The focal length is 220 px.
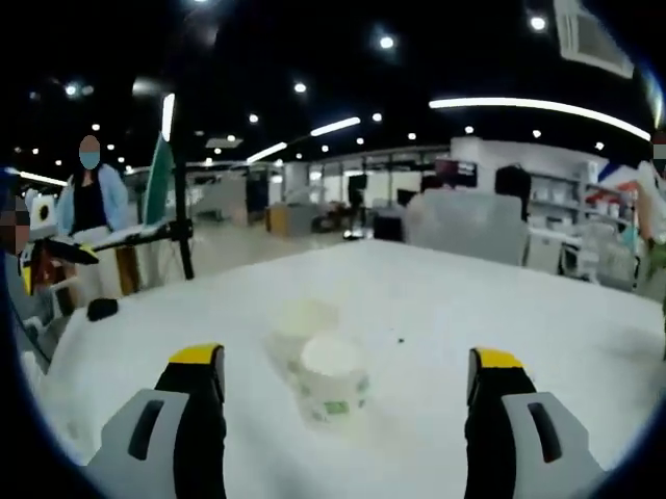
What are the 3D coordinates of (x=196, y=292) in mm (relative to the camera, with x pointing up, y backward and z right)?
(-92, -426, -343)

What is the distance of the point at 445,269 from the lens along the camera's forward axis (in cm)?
60.9

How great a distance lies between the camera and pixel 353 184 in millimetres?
4671

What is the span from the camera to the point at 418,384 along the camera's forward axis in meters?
0.209

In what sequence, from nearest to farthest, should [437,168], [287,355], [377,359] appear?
[287,355]
[377,359]
[437,168]

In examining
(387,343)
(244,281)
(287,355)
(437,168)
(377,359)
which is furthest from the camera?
(437,168)

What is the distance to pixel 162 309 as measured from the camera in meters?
0.329

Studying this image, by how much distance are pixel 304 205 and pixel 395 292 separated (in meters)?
5.327

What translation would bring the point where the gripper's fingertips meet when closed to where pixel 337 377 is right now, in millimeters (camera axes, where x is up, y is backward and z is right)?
(-35, -14, -16)

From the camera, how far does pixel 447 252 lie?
2.717ft

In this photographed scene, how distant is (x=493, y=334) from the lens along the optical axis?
0.282 metres

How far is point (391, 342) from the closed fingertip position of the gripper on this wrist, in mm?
190

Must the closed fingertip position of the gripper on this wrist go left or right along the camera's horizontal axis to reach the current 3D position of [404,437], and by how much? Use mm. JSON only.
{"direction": "right", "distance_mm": 43}

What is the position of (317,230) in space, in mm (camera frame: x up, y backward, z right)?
(599, -5741, -668)

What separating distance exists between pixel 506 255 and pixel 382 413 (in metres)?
0.773

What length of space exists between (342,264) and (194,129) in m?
4.897

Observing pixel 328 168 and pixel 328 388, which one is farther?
pixel 328 168

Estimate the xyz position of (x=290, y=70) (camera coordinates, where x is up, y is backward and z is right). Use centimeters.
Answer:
(254.6, -221.7, -73.1)

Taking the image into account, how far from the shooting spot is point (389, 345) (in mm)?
286

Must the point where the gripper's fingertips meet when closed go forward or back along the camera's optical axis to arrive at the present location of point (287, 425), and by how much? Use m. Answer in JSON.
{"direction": "forward", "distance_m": 0.027}

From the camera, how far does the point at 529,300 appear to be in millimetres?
372

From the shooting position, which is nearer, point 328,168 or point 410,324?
point 410,324

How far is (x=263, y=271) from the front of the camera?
58.8 cm

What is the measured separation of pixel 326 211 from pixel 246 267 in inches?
206.71

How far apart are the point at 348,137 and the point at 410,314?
229.65 inches

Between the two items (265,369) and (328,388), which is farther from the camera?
(265,369)

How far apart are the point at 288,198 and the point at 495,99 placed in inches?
203.81
